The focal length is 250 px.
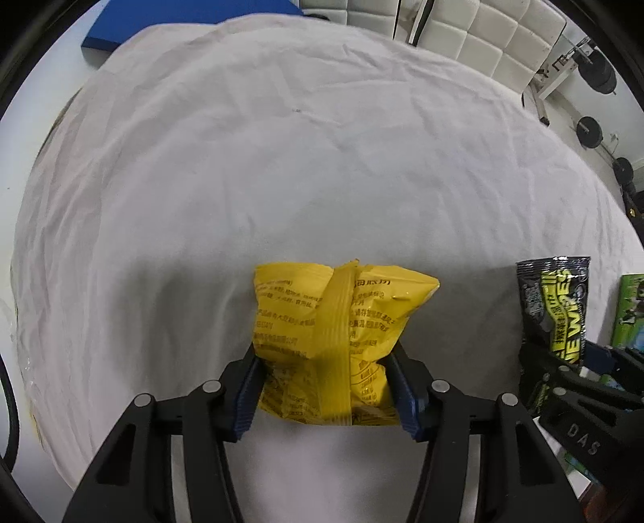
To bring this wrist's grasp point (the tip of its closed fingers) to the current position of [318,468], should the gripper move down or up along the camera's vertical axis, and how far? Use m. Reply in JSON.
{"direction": "down", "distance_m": 0.094}

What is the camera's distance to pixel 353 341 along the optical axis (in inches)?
3.25

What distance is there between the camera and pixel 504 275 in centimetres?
13.0

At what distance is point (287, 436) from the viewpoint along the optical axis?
0.413 feet

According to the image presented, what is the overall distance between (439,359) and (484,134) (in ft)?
0.528

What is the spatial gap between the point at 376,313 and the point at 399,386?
0.094ft

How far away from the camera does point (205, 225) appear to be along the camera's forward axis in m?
0.131

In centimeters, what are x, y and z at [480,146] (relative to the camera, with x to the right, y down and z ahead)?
(11.1, -9.0, 13.3)

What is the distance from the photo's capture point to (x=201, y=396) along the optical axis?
6.6 cm

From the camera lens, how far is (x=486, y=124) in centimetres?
13.4

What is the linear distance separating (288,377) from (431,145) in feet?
0.510

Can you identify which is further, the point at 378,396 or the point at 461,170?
the point at 461,170

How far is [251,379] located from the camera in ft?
0.270

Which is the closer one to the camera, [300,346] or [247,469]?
[300,346]

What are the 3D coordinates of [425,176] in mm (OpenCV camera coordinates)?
(61, -58, 133)

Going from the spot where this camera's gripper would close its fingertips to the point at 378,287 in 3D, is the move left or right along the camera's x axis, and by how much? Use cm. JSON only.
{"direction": "right", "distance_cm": 2.0}

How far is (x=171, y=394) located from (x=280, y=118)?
0.638ft

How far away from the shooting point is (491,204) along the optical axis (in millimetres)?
131

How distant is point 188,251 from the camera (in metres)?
0.130

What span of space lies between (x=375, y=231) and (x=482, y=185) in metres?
0.085

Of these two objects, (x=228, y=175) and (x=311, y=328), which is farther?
(x=228, y=175)

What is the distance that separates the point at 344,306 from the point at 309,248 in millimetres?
54

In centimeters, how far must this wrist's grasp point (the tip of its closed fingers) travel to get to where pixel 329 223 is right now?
6.1

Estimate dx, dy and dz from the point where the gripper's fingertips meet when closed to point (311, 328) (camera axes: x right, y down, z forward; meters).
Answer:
(-0.004, -0.015, -0.045)

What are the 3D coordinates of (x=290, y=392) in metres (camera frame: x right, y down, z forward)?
(-0.014, 0.048, 0.091)
